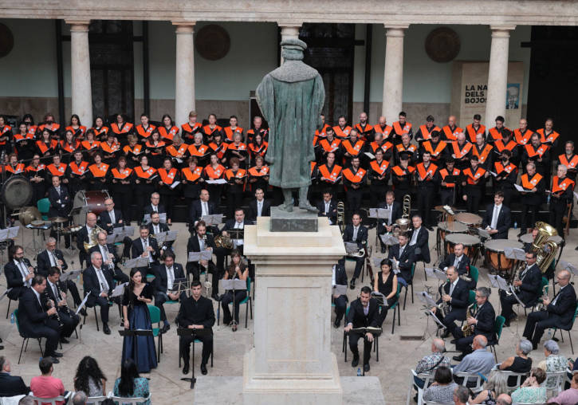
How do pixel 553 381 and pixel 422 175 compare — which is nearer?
pixel 553 381

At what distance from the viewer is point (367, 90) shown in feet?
84.7

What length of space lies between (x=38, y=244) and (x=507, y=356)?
10.0 m

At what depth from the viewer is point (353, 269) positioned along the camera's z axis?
60.1 ft

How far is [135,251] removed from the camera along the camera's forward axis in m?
16.6

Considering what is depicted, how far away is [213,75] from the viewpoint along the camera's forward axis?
25953 millimetres

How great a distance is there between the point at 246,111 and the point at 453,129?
6710 mm

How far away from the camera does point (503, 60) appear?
21609mm

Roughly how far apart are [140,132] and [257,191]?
14.8 feet

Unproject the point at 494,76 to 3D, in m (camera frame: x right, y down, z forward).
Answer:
(4.80, -2.93, 21.66)

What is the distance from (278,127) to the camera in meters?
10.5

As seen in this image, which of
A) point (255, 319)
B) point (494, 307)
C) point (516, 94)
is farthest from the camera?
point (516, 94)

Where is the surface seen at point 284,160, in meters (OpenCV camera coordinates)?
(-0.05, -0.48, 10.54)

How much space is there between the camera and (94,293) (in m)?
15.2

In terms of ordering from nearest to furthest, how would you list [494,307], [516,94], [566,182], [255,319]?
[255,319] < [494,307] < [566,182] < [516,94]

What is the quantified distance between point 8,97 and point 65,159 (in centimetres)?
521

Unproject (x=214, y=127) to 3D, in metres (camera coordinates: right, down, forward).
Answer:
(-1.71, -1.73, 21.34)

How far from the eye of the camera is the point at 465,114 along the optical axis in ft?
83.0

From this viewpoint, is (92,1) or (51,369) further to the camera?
(92,1)

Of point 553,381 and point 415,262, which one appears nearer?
point 553,381

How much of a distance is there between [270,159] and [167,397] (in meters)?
4.29

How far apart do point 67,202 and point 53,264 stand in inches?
145

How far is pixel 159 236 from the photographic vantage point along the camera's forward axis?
17.0 m
